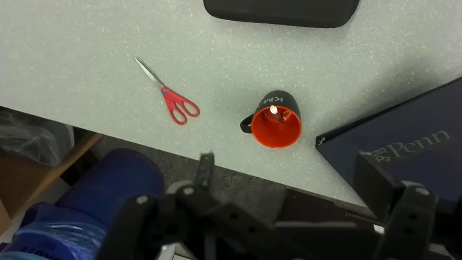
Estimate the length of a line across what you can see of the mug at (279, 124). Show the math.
Physical size ≈ 9.4 cm
Edge pixels: (258, 105), (296, 139)
Size in pixels = √((296 - 258)² + (139 - 105)²) = 51 px
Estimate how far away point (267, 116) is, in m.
0.545
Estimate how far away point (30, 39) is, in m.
0.579
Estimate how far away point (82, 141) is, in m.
1.609
